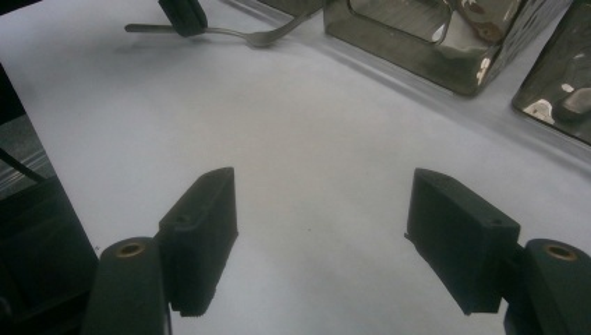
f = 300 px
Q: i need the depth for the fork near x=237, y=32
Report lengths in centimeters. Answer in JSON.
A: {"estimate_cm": 30.0}
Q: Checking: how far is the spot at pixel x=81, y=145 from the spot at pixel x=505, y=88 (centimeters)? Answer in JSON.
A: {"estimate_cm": 32.8}
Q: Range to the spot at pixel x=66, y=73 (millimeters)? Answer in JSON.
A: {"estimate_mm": 300}
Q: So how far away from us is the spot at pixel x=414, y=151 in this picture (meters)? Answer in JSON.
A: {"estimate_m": 0.201}
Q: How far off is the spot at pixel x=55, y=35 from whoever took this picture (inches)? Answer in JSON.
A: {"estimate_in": 13.6}
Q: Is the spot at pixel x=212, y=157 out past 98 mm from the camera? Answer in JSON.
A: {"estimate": true}
